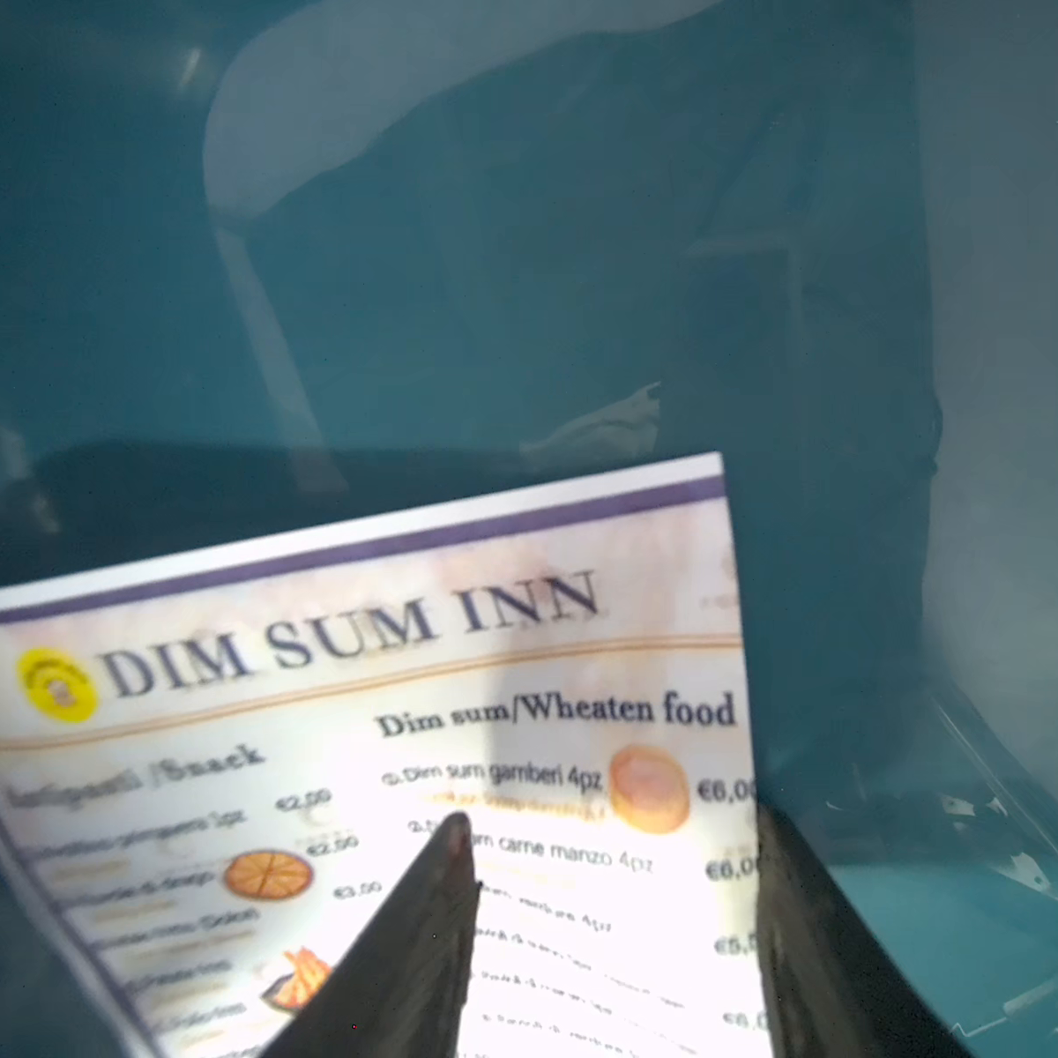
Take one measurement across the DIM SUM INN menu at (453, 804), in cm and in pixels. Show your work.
True size ~ 13.1 cm
Edges: (11, 883), (750, 752)
Size in the image = sqrt((750 - 11)**2 + (883 - 752)**2) = 751 px
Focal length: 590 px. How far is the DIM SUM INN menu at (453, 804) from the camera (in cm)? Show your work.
Distance from the camera = focal length * true size / size in the image = 590 * 13.1 / 751 = 10.3 cm
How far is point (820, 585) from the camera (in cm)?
8.5
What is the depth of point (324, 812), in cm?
10.1
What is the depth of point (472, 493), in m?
0.09
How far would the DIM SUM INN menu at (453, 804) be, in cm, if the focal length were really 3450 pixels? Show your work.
Distance from the camera = focal length * true size / size in the image = 3450 * 13.1 / 751 = 60.2 cm
